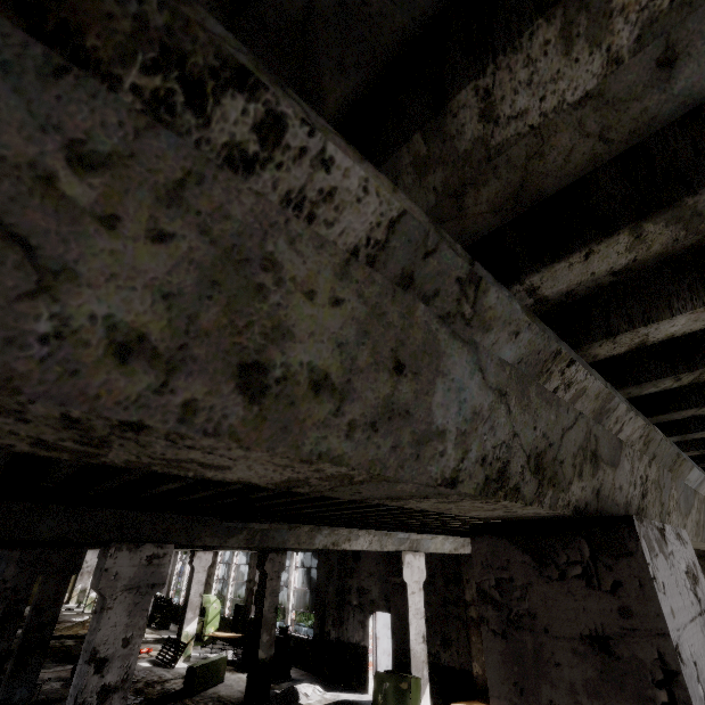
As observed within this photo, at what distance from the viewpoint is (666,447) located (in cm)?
169

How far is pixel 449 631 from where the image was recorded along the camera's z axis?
406 inches

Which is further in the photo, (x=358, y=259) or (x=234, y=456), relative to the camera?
(x=358, y=259)

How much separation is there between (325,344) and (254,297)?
0.41 ft

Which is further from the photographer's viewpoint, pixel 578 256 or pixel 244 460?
pixel 578 256

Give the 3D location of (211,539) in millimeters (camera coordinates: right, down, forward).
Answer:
(-2276, 3014, 5879)

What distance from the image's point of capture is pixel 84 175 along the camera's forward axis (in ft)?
1.19

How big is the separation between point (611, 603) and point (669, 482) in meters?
1.25

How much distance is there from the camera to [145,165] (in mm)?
394

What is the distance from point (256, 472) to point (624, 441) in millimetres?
1479

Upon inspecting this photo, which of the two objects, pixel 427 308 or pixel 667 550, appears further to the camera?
pixel 667 550

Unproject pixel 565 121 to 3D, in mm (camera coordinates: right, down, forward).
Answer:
(472, -512, 806)

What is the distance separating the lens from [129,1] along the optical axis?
1.16 feet

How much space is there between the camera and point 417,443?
665 millimetres

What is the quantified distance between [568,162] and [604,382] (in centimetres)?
68

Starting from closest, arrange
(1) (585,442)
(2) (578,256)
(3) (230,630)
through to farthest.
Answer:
(2) (578,256) < (1) (585,442) < (3) (230,630)

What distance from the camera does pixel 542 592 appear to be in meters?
1.16

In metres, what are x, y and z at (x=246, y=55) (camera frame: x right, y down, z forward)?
(-0.12, -0.34, 0.42)

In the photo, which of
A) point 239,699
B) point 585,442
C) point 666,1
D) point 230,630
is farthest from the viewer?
point 230,630

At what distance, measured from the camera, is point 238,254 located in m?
0.46

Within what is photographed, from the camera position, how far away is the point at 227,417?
0.45 m

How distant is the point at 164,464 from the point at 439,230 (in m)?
0.59

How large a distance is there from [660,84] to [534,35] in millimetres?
411
